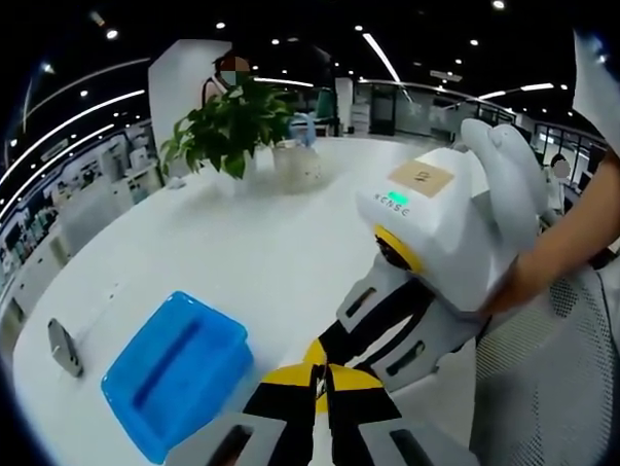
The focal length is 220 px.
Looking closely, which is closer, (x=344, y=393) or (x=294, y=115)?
(x=344, y=393)

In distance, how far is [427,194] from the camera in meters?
0.067

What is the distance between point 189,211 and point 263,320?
461 mm

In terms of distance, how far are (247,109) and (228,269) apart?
390 mm

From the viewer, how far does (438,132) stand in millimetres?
4647

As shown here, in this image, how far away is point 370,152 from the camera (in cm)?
99.5

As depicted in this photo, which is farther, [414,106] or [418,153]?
[414,106]

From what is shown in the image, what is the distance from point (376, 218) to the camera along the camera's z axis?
0.270 ft

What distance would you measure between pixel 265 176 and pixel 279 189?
0.163m

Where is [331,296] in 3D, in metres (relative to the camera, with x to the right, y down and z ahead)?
(0.028, 0.083, 0.274)

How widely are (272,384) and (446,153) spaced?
4.82 inches

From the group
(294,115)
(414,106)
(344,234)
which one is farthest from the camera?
(414,106)

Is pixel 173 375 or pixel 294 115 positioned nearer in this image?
pixel 173 375

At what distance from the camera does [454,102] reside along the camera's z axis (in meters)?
4.059

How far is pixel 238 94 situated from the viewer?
1.537 ft

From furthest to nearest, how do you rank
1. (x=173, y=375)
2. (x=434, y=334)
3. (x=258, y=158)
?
(x=258, y=158) → (x=173, y=375) → (x=434, y=334)

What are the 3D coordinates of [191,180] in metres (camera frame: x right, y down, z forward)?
(-0.534, -0.250, 0.861)

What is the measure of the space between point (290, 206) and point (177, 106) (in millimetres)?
3201

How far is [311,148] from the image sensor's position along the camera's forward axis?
0.615 metres

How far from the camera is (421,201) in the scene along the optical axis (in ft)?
0.220

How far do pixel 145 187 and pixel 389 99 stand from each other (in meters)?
5.768

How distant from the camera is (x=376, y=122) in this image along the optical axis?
5.075 meters

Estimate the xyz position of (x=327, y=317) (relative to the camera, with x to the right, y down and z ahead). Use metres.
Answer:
(0.021, 0.101, 0.247)
